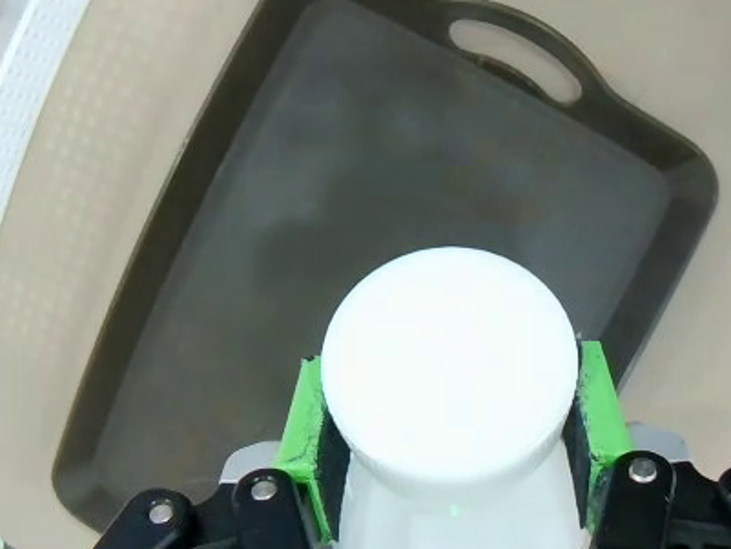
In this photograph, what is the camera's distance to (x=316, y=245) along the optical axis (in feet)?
1.268

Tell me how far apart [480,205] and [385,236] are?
0.058 metres

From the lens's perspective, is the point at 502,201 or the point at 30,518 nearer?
the point at 502,201

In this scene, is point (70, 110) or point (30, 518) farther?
point (30, 518)

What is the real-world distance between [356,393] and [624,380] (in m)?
0.292

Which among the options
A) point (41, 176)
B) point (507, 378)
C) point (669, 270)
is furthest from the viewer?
point (41, 176)

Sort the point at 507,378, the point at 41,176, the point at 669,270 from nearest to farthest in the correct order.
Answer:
the point at 507,378 → the point at 669,270 → the point at 41,176

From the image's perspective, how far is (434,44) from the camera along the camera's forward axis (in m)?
0.369

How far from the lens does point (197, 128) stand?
352mm

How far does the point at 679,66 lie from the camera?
1.195 feet

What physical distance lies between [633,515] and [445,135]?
1.010 feet

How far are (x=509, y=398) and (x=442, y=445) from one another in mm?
16

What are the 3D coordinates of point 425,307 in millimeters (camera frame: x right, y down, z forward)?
(12, 7, 134)

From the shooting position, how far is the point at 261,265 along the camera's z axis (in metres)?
0.390

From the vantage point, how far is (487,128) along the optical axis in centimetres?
37.3

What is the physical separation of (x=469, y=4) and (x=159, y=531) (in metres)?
0.316

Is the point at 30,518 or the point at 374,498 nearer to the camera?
the point at 374,498

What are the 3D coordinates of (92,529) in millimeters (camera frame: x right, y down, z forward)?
(-198, 181, 424)

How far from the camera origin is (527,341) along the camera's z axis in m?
0.129

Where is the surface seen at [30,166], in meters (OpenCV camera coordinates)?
(-0.221, -0.066, 0.393)

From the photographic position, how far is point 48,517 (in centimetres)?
42.5

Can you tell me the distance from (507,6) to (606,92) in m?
0.081

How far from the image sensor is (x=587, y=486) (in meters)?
0.116
